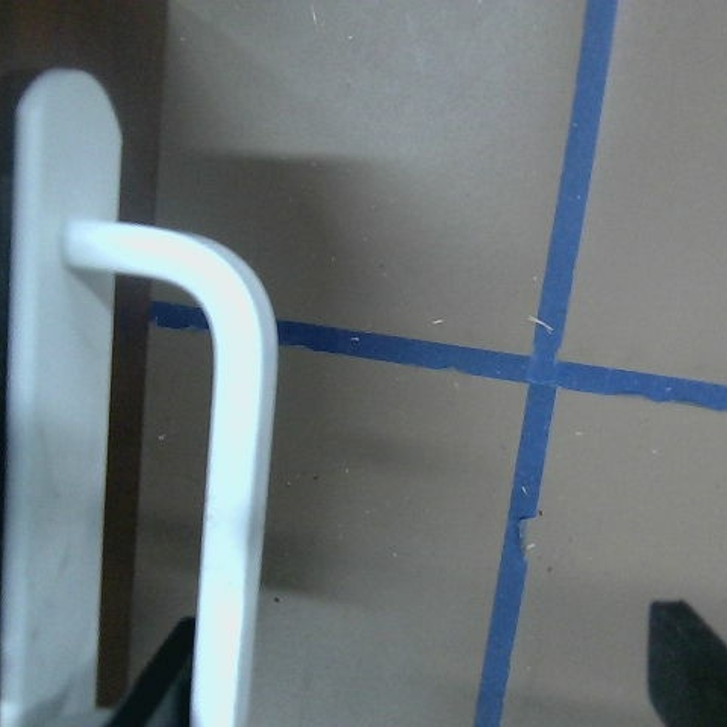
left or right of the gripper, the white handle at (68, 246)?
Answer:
left
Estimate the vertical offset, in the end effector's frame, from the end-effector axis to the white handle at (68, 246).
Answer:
8.3 cm up
